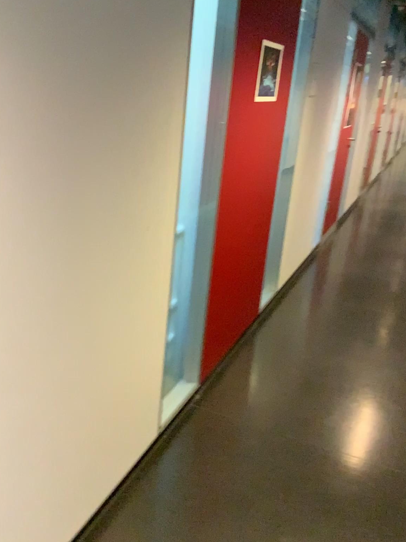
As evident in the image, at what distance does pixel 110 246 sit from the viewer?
168 cm

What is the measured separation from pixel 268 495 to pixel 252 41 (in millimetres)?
1984

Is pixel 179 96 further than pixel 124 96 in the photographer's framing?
Yes

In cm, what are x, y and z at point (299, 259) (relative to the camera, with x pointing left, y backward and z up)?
(-82, -472, 10)

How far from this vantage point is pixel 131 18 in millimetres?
1535

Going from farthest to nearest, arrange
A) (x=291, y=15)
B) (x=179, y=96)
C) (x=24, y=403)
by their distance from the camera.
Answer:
(x=291, y=15), (x=179, y=96), (x=24, y=403)

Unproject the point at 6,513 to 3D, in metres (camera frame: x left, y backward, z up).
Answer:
(0.50, -1.44, -0.62)

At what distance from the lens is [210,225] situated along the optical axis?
261 centimetres

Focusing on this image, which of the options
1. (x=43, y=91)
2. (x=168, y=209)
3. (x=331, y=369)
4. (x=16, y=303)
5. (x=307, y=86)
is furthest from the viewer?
(x=307, y=86)

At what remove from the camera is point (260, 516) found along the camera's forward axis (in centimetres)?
212

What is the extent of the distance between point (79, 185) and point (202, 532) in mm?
1328

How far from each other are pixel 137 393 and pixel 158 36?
1270 millimetres

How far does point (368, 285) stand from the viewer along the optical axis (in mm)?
4717

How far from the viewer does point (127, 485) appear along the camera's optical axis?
7.19 ft

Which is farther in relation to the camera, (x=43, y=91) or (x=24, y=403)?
(x=24, y=403)

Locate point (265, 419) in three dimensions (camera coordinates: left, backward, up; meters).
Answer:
(-0.31, -2.73, -0.72)

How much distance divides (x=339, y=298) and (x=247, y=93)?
2184mm

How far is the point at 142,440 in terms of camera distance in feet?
7.45

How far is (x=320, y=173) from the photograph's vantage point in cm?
426

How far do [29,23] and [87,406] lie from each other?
3.66ft

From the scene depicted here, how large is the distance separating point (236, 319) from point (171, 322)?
681mm

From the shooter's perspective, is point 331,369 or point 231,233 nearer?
point 231,233

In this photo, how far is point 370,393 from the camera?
3.06 m
